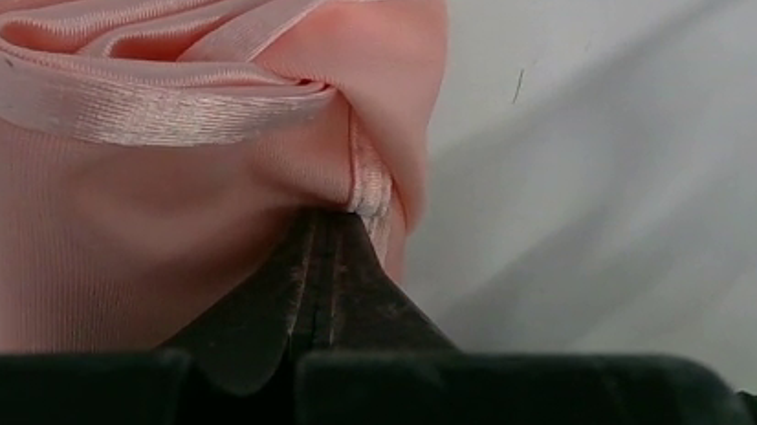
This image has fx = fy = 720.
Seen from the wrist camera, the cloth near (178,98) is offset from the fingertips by 2.0 cm to the left.
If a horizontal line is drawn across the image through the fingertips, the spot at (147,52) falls above it.
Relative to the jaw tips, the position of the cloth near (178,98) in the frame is higher.
